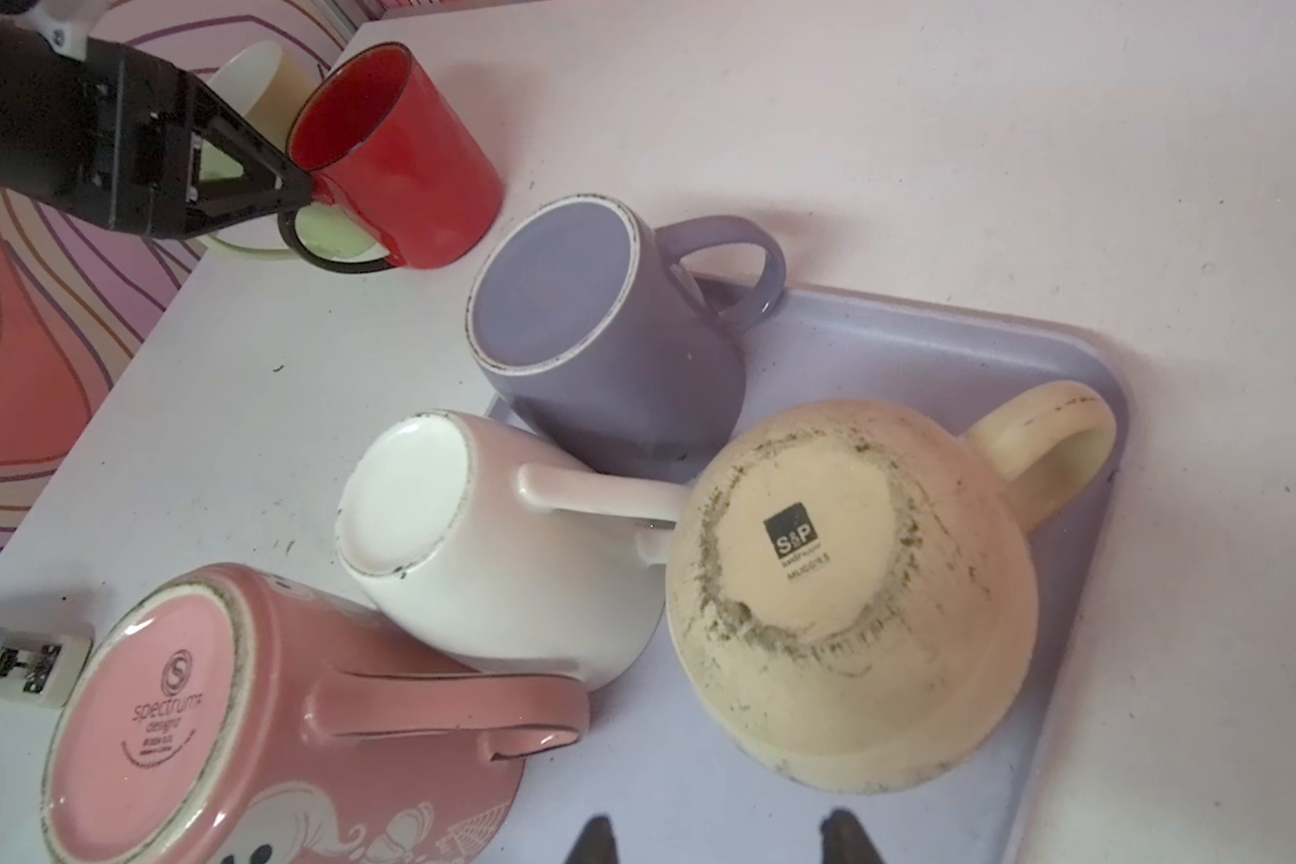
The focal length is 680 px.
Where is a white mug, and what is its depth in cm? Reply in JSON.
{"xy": [507, 551], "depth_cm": 20.1}
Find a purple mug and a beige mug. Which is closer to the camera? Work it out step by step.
Purple mug: pixel (601, 341), depth ≈ 22.2 cm
Beige mug: pixel (850, 576), depth ≈ 15.4 cm
Comparison: 15.4 < 22.2
Answer: beige mug
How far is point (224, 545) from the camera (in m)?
0.401
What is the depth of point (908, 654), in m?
0.148
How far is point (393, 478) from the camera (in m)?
0.207
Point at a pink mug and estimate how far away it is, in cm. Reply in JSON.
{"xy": [237, 778], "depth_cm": 17.1}
